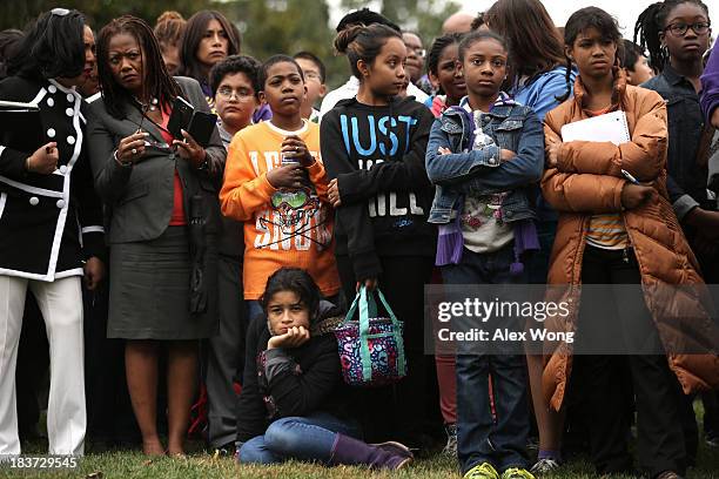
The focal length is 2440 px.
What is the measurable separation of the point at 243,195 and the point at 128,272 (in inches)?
30.2

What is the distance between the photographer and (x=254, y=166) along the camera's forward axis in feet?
45.4

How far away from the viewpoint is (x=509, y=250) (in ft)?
39.2

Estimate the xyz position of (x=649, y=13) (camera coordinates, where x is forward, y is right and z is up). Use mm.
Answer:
(14211, 1684, 1315)

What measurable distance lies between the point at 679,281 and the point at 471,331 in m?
1.07

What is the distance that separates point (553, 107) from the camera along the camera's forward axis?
42.5ft

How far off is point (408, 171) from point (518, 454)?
1.81 m

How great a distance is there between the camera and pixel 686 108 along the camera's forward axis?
13336 mm

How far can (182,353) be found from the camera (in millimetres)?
13781

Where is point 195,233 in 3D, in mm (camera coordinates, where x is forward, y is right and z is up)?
(13602, -912, 36)

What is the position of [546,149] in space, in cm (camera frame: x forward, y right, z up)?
(1204, 92, 44)

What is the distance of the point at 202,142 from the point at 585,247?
2918 millimetres

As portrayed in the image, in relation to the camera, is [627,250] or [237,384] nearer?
[627,250]

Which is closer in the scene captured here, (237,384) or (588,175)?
(588,175)

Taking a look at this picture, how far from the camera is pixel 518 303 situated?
12.1 m

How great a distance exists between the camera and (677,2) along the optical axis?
13.7 metres

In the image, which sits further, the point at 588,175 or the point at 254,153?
the point at 254,153

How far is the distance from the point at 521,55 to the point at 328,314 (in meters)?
1.89

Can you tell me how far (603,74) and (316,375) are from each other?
2185 millimetres

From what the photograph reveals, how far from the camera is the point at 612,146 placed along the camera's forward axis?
452 inches

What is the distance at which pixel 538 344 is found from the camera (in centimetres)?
1248
